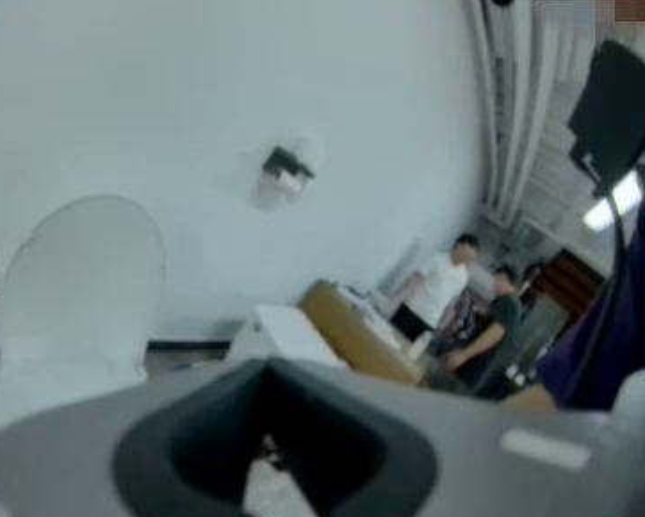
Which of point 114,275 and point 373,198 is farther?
point 373,198

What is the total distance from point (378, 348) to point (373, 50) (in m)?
1.408

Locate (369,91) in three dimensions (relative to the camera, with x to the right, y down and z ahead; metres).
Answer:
(0.225, -0.690, 1.022)

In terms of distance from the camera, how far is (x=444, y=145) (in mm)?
1792

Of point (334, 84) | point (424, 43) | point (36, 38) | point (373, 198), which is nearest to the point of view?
point (36, 38)

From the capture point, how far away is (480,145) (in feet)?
7.619

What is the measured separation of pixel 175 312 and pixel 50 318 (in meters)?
0.702

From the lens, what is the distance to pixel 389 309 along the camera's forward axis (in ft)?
7.487

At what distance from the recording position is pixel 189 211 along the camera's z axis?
80.0cm

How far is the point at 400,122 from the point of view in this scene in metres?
1.289

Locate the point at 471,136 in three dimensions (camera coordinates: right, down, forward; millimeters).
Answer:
(1274, -967, 2048)

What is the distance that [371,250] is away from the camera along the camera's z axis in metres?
1.945

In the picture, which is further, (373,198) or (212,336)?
(373,198)

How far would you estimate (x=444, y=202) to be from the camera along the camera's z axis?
243.9 centimetres

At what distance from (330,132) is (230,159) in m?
0.443

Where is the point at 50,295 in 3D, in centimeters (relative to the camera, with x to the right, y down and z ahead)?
(-49.6, 8.6, 34.5)

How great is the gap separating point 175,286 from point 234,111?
2.275 ft

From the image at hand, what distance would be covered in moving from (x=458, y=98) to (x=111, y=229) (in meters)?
2.031

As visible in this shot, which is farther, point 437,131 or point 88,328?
point 437,131

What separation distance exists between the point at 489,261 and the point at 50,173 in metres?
5.443

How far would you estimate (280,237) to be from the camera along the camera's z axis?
1199 mm

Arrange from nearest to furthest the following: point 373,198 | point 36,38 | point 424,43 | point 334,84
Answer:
point 36,38 → point 334,84 → point 424,43 → point 373,198

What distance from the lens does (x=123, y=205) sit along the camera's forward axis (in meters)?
0.403
